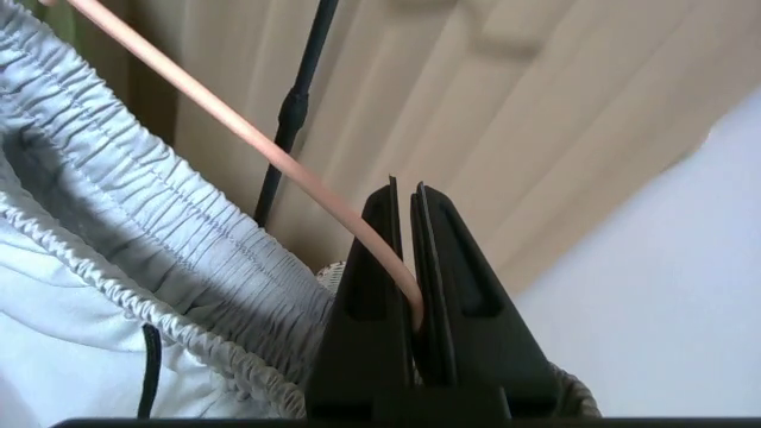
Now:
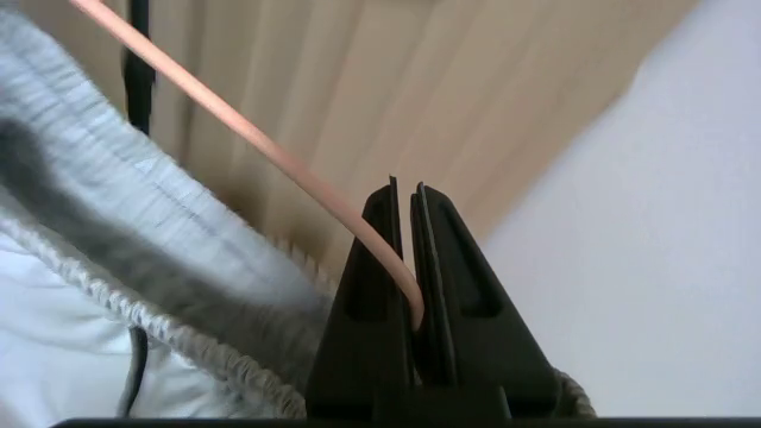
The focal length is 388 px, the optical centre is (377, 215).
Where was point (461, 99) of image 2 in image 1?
[537, 144]
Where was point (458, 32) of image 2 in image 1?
[542, 87]
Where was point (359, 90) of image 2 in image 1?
[445, 131]
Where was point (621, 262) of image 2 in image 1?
[680, 306]
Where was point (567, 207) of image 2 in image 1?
[627, 249]
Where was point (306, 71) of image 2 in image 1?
[403, 113]
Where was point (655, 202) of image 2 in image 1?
[719, 251]
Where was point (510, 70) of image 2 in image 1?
[585, 121]
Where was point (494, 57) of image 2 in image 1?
[571, 109]
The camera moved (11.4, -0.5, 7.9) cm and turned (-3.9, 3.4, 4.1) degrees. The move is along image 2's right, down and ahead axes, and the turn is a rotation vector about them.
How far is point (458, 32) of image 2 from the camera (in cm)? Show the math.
In image 1: (542, 87)
Lens distortion: small
Without the rotation = (542, 87) rotated by (3.9, -3.4, -4.1) degrees = (509, 49)
Shift in x = 509 − 458 = 51 px
Pixels from centre = 509 − 377 = 132 px
Depth = (focal length × move right − pixels from centre × move ahead) / shift = (388 × 11.4 − 132 × 7.9) / 51 = (4423.2 − 1042.8) / 51 = 3380.4 / 51 = 66.3 cm
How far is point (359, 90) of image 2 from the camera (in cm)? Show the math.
In image 1: (445, 131)
Lens distortion: small
Without the rotation = (445, 131) rotated by (3.9, -3.4, -4.1) degrees = (415, 100)
Shift in x = 415 − 359 = 56 px
Pixels from centre = 415 − 377 = 38 px
Depth = (focal length × move right − pixels from centre × move ahead) / shift = (388 × 11.4 − 38 × 7.9) / 56 = (4423.2 − 300.2) / 56 = 4123 / 56 = 73.6 cm
